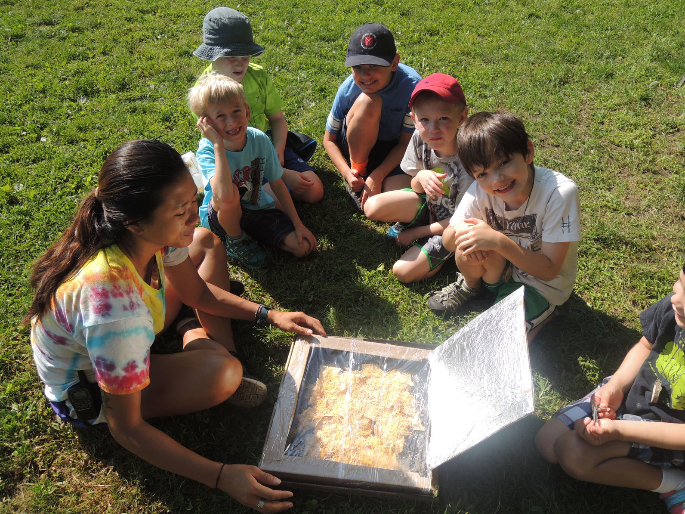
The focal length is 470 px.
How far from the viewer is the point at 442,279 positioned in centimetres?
296

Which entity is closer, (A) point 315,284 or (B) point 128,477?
(B) point 128,477

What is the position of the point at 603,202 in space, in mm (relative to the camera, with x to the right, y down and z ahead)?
(1852, -386, 3311)

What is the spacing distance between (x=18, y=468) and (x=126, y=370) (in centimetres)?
108

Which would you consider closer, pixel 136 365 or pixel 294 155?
pixel 136 365

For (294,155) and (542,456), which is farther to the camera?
(294,155)

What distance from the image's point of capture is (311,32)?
5648 mm

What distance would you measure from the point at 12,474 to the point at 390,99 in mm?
3092

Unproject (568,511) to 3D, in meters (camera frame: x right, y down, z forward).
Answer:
(0.94, 1.06, 1.95)

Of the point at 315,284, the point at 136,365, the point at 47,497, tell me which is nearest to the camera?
the point at 136,365

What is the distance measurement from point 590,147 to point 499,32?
2362 mm

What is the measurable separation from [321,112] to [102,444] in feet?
10.9

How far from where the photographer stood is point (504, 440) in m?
2.17

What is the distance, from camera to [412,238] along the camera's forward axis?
10.2 feet

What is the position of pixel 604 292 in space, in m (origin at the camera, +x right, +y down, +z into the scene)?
(1.57, 0.21, 2.79)

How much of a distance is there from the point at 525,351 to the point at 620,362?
3.87 ft

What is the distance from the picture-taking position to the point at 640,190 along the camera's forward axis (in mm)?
3381

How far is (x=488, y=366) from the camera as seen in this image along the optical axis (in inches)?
72.7

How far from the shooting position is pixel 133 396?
5.57 ft

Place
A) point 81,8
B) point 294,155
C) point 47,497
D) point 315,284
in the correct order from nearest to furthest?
1. point 47,497
2. point 315,284
3. point 294,155
4. point 81,8

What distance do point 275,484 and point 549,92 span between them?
4164 mm

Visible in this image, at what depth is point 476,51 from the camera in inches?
199

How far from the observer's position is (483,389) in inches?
70.9
